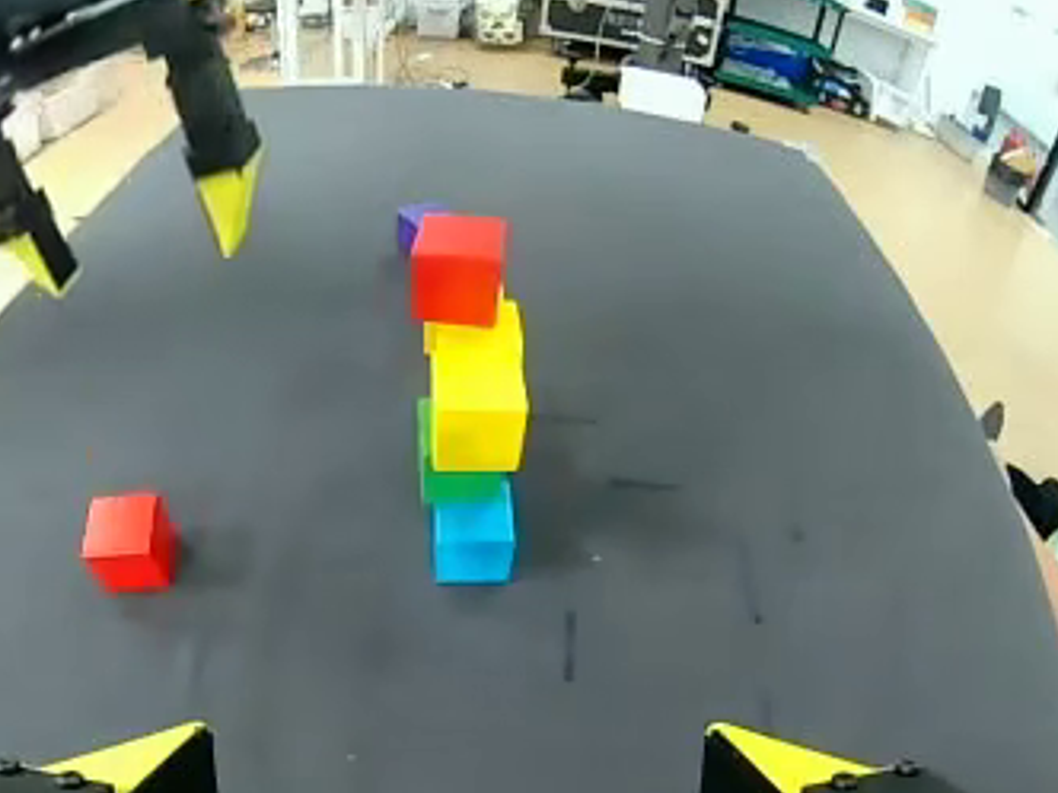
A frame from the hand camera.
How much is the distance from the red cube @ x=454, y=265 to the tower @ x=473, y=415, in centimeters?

5.2 centimeters

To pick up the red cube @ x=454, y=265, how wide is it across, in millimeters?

31 millimeters

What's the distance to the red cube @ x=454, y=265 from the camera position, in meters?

0.216 meters

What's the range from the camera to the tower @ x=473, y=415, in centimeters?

21.4 centimeters

